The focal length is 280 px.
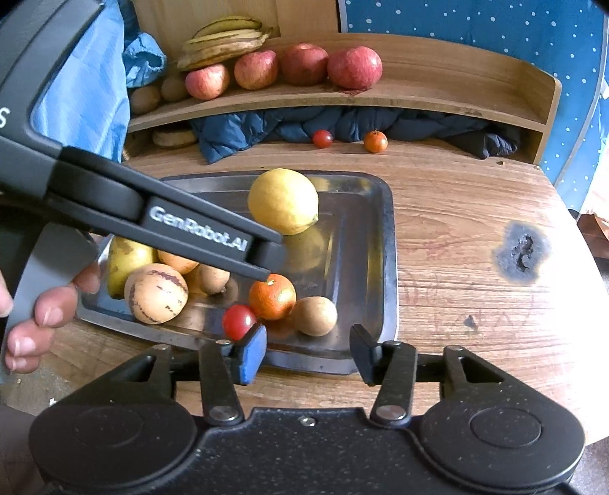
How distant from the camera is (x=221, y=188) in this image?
30.6cm

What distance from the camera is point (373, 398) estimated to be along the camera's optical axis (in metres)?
0.16

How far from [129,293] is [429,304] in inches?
8.82

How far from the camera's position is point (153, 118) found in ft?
1.16

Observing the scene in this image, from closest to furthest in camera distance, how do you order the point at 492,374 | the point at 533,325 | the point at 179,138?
the point at 492,374
the point at 533,325
the point at 179,138

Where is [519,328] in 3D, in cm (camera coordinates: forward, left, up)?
(17.0, -16.4, -5.1)

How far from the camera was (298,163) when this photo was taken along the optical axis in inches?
12.92

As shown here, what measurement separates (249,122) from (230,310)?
271 millimetres

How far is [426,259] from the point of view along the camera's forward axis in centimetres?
22.2

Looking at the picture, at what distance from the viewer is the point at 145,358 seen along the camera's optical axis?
7.7 cm

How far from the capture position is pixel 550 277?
0.626 feet

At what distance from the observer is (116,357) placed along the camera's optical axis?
0.628 feet

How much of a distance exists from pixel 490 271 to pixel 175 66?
52.8 centimetres

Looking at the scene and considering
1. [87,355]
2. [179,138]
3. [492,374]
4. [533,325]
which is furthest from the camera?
[179,138]

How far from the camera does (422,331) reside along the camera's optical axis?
0.605ft

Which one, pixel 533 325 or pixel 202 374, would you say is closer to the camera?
pixel 202 374

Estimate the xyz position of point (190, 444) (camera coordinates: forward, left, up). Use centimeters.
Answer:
(4.4, 2.3, -3.5)

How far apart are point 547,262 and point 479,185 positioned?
11.9 cm

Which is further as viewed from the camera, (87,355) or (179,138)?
(179,138)

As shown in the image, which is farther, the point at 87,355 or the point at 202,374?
the point at 87,355

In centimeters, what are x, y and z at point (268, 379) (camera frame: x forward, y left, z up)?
(17.6, 2.6, -7.8)

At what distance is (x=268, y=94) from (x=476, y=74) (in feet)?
1.03

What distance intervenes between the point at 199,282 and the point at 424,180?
0.25 meters
